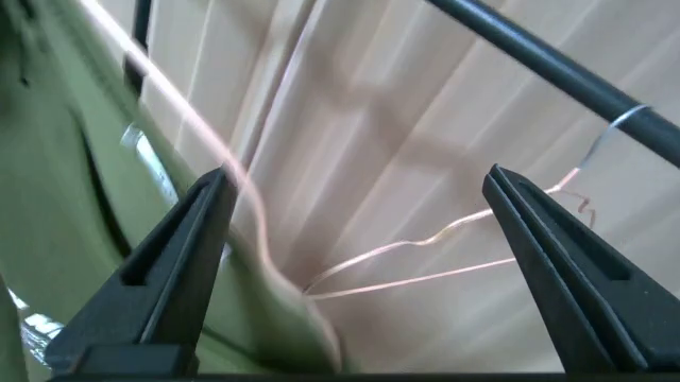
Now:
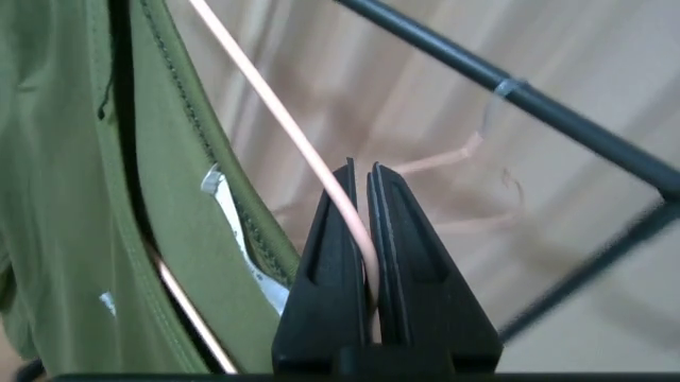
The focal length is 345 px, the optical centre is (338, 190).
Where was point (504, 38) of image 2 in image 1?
[588, 42]
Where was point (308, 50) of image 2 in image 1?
[352, 38]
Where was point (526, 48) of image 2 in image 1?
[613, 55]
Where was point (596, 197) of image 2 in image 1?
[668, 231]
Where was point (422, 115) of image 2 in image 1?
[475, 121]
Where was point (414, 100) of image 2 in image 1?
[468, 104]
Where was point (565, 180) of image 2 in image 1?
[633, 209]
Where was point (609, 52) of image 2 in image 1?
out of view
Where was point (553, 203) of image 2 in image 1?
[613, 231]
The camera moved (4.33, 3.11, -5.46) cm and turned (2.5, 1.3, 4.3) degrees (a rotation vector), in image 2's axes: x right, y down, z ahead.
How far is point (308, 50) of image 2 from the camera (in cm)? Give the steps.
Match in image 1: (352, 38)
Lens distortion: small
Corrected for the turn = (352, 38) rotated by (-2.5, -1.3, -4.3) degrees = (333, 55)
Shift in x = 333 - 308 = 25 px
Pixels from centre = 333 - 338 = -5 px
Depth = (focal length * move right - pixels from centre * move ahead) / shift = (345 * 4.33 - (-5) * (-5.46)) / 25 = (1493.85 - 27.3) / 25 = 1466.55 / 25 = 58.7 cm
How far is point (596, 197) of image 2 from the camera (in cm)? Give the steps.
Match in image 1: (668, 231)
Lens distortion: small
Corrected for the turn = (668, 231) rotated by (-2.5, -1.3, -4.3) degrees = (657, 221)
Shift in x = 657 - 596 = 61 px
Pixels from centre = 657 - 338 = 319 px
Depth = (focal length * move right - pixels from centre * move ahead) / shift = (345 * 4.33 - 319 * (-5.46)) / 61 = (1493.85 - (-1741.74)) / 61 = 3235.59 / 61 = 53.0 cm
